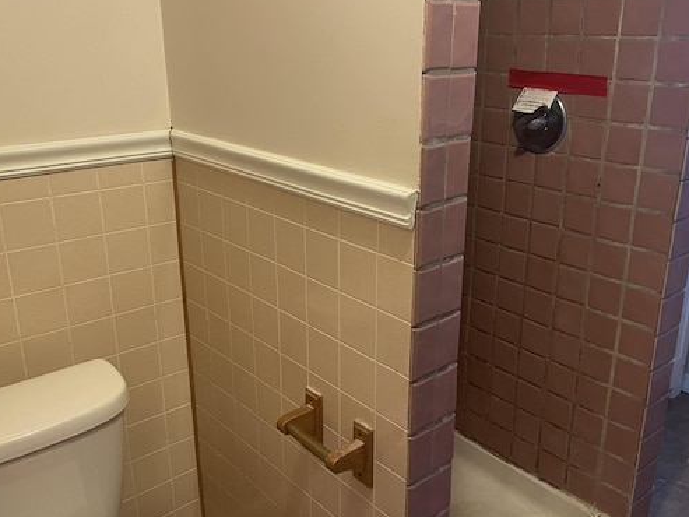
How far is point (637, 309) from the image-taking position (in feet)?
5.35

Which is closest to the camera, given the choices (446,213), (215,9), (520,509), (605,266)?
(446,213)

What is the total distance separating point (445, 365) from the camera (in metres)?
1.17

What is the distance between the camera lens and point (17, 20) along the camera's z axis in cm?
135

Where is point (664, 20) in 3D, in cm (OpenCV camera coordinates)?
(70, -52, 145)

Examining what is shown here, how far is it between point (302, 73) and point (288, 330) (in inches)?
20.2

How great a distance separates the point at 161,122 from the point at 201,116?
0.52 feet

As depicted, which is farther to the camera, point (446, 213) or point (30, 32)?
point (30, 32)

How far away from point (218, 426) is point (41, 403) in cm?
50

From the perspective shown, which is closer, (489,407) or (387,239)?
(387,239)

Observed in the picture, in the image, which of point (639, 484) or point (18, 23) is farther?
point (639, 484)

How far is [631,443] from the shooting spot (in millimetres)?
1730

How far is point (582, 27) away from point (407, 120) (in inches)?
33.0

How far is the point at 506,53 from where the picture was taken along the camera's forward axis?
5.89 ft

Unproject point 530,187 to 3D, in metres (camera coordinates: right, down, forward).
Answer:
(0.50, -0.19, 1.82)

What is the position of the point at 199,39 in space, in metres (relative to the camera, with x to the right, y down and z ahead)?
(-0.30, -0.46, 1.43)

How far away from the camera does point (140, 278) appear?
1653mm

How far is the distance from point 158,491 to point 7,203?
2.85 ft

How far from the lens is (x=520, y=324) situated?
1.94 m

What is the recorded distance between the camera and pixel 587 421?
1826 millimetres

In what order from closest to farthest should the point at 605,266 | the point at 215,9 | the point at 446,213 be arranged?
the point at 446,213 < the point at 215,9 < the point at 605,266

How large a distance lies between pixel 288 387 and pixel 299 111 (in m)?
0.58

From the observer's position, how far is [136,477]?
1.77 metres
